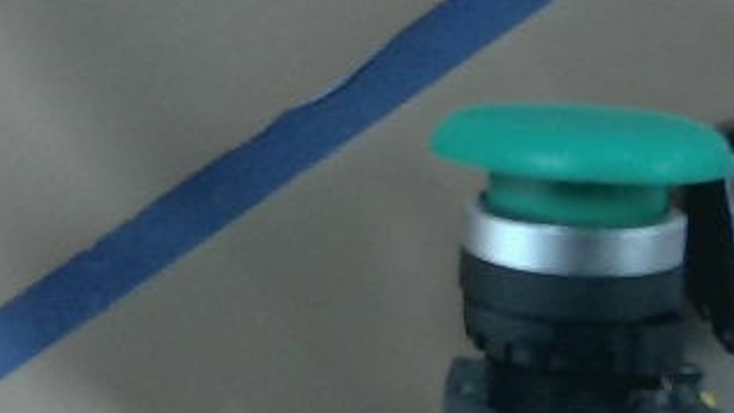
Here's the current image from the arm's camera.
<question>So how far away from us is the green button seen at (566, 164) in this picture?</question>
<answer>0.128 m</answer>
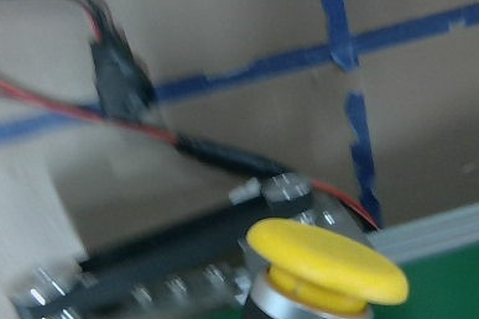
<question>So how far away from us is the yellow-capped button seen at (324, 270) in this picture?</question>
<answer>0.132 m</answer>
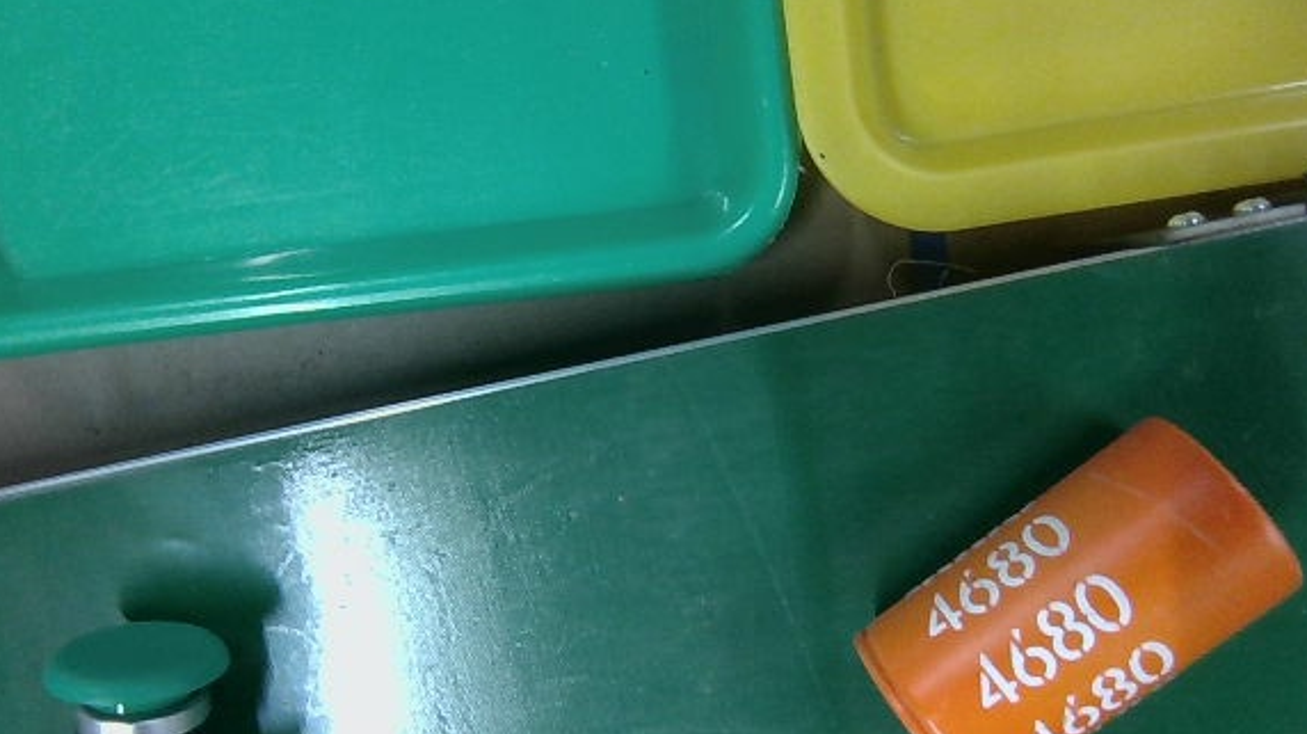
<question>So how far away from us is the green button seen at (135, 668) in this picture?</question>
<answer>0.241 m</answer>
